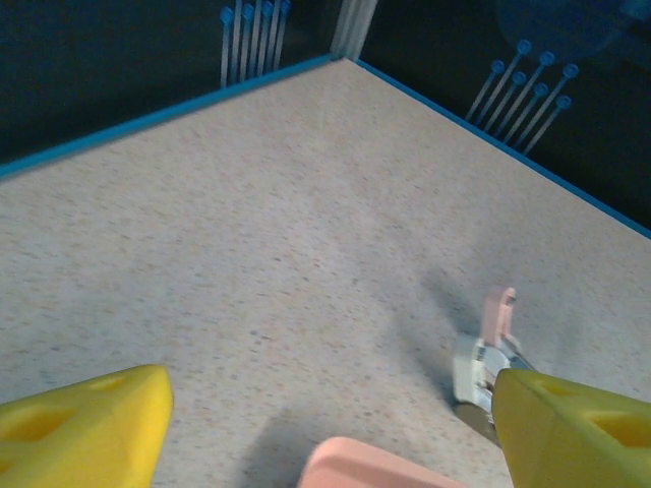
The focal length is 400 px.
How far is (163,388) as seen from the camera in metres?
0.09

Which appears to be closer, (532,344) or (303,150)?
(532,344)

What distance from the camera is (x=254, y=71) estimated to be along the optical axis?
0.58 metres

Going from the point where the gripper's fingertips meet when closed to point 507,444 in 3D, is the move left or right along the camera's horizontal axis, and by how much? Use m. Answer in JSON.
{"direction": "right", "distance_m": 0.039}

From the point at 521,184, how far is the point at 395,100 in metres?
0.24

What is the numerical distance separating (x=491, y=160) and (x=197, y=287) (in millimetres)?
473

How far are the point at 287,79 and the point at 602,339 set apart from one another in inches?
20.49

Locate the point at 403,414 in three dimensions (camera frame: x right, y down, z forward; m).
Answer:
(0.059, 0.129, 0.298)

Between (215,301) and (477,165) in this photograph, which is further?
(477,165)

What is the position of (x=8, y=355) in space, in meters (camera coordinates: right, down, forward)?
(-0.207, 0.073, 0.255)

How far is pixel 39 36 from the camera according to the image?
334 millimetres

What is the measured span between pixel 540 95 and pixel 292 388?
1.858 ft

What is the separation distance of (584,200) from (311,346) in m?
0.50

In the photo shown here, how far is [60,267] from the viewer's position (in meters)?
0.30

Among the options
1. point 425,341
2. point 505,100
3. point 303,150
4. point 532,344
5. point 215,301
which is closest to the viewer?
point 215,301

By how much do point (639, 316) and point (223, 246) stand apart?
1.517ft

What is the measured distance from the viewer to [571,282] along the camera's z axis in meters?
0.45

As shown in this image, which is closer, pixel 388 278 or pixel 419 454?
pixel 419 454

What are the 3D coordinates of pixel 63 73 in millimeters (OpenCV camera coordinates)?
(-246, -159, 368)

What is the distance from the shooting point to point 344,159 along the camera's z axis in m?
0.49

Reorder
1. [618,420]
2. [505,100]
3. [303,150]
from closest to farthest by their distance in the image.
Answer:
[618,420] → [303,150] → [505,100]

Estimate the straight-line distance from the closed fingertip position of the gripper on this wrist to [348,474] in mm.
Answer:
201

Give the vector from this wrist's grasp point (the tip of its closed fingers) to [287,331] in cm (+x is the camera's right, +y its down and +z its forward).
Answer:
(-3.2, 3.7, 22.5)

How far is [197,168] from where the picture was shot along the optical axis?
1.368ft

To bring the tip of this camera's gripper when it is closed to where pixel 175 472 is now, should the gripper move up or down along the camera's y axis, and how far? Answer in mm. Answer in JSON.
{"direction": "down", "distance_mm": 104}

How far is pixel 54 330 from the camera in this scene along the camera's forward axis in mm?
272

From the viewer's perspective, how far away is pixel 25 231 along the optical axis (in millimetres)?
317
